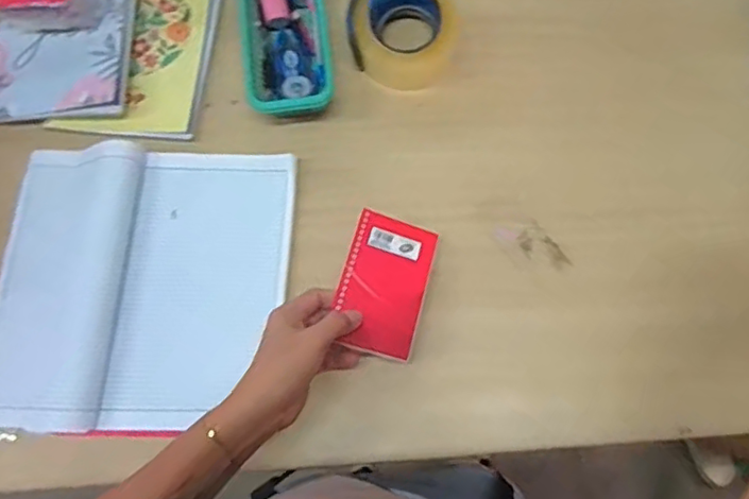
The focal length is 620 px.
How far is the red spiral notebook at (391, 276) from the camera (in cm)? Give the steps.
Opposite edges: (399, 220), (364, 353)
Actual size ≈ 13.1 cm
Size in pixels = sqrt((399 - 364)^2 + (353 - 220)^2) = 138 px
Distance = focal length * actual size / size in pixels = 620 * 13.1 / 138 = 58.9 cm
